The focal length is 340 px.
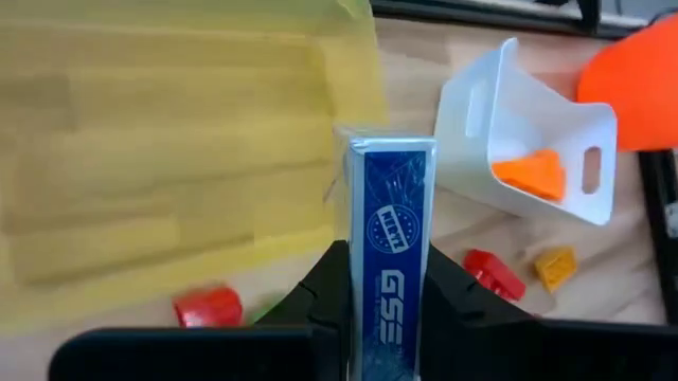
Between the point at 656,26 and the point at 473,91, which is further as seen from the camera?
the point at 656,26

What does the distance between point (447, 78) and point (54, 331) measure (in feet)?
1.303

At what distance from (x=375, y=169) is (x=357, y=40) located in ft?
0.757

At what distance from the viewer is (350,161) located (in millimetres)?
71

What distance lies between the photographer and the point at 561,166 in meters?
0.404

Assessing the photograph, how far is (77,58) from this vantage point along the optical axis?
0.747 feet

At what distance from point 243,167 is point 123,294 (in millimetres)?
120

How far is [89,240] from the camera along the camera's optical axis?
22.2 cm

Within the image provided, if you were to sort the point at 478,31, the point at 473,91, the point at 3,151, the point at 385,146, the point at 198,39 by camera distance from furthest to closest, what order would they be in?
the point at 478,31 → the point at 473,91 → the point at 198,39 → the point at 3,151 → the point at 385,146

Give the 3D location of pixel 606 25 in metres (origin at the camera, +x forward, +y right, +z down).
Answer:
(0.493, 0.384, -0.244)

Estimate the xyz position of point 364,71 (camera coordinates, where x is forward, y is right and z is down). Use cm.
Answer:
(27.1, 1.8, -9.7)

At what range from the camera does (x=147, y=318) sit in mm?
233

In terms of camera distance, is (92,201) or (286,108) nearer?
(92,201)

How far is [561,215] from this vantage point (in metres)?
0.340

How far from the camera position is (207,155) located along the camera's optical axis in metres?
0.259

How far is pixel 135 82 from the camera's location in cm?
24.1

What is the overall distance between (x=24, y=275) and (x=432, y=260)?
0.819ft

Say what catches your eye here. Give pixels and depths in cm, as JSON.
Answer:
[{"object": "blue square tile", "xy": [391, 243], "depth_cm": 7.3}]
